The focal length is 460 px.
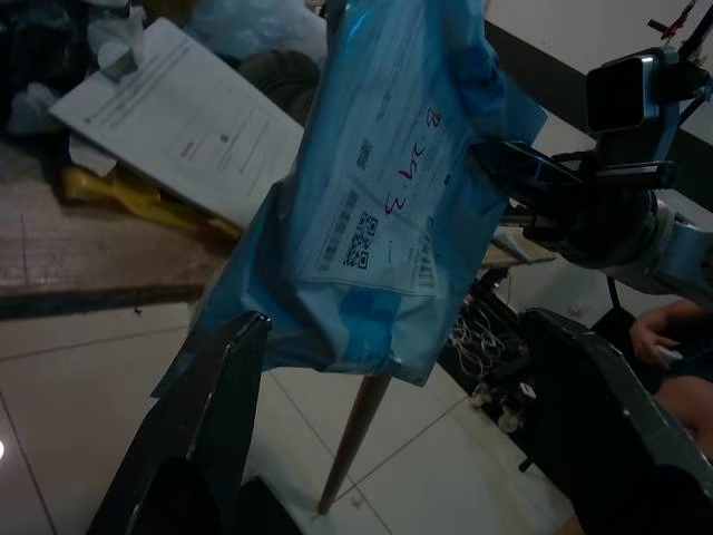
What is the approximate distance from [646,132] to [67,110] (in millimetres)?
283

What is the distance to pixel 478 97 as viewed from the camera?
9.48 inches

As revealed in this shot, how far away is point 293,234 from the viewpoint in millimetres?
181

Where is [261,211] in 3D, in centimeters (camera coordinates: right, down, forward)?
(-4.1, -2.2, 18.4)

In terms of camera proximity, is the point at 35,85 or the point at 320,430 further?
the point at 320,430

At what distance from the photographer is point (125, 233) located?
0.178m

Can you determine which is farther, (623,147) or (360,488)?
(360,488)

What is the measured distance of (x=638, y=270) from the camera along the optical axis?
0.991 feet

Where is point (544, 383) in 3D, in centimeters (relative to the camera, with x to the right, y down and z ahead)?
(3.7, 2.4, 9.3)

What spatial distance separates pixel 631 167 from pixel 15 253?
0.286 metres

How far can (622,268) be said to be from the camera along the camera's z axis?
301 mm

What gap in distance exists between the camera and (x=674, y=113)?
0.251 m

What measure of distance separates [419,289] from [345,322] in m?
0.058

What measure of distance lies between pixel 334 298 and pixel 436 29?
0.132 metres

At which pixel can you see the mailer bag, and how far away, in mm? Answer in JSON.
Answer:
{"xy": [384, 213], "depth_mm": 226}

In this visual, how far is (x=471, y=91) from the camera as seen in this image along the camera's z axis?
0.238 m

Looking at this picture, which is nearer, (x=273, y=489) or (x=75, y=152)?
(x=75, y=152)

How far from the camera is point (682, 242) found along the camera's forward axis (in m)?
0.293
